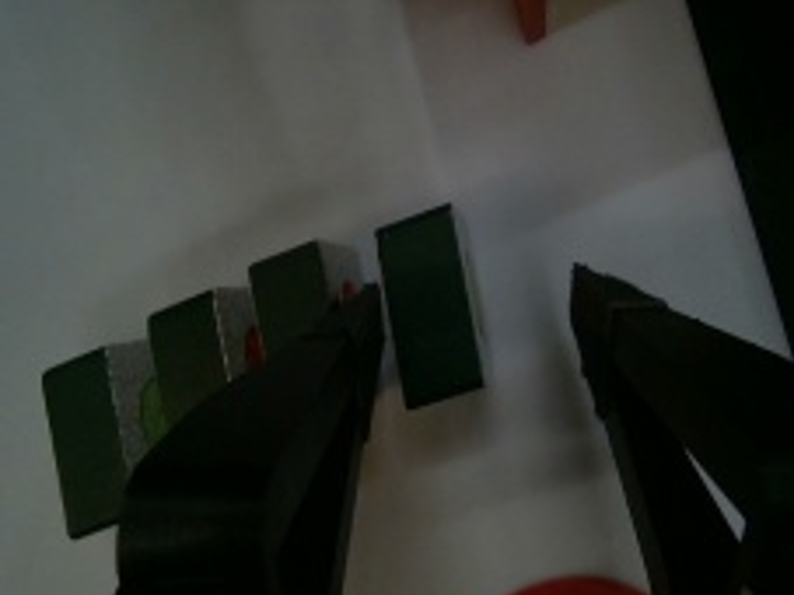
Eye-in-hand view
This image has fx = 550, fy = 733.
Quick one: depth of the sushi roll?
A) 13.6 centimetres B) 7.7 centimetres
A) 13.6 centimetres
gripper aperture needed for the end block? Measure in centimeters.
1.9 centimetres
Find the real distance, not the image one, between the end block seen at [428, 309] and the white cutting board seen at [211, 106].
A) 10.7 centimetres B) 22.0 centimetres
A) 10.7 centimetres
